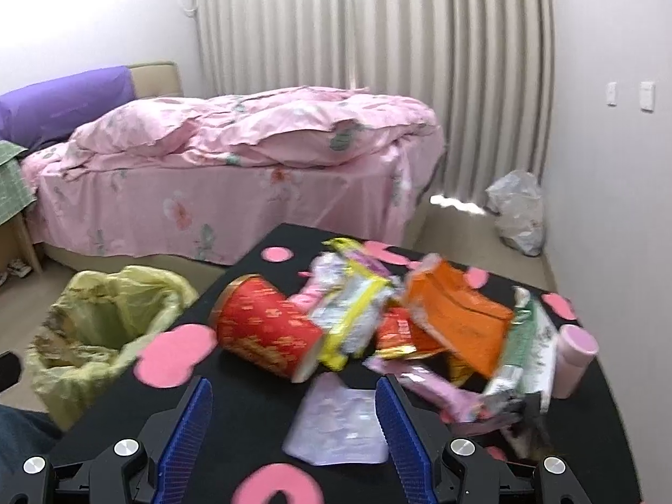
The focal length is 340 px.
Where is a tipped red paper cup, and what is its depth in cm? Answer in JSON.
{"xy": [268, 333], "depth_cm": 26.4}
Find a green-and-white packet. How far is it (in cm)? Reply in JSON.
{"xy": [522, 354], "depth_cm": 23.3}
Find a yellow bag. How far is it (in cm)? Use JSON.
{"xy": [103, 330], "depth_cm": 46.2}
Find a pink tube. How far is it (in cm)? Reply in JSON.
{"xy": [574, 360], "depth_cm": 24.3}
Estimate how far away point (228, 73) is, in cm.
232.3
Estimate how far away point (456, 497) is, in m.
0.06
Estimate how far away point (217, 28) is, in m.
2.10
